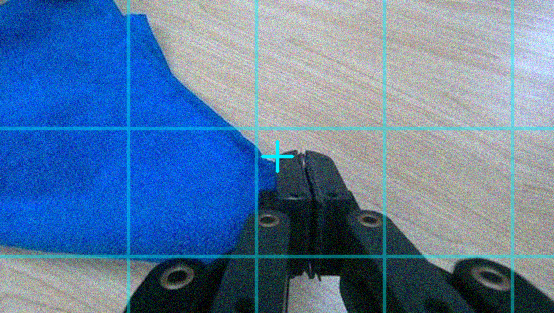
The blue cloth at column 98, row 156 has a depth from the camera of 6.3 inches.
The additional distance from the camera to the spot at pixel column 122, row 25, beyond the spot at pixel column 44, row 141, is 2.0 inches.
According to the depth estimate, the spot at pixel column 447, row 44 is 8.5 inches from the camera.
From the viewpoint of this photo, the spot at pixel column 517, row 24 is 9.0 inches away.
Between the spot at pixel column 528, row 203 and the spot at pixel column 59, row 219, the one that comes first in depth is the spot at pixel column 59, row 219.
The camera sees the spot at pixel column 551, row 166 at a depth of 6.2 inches.
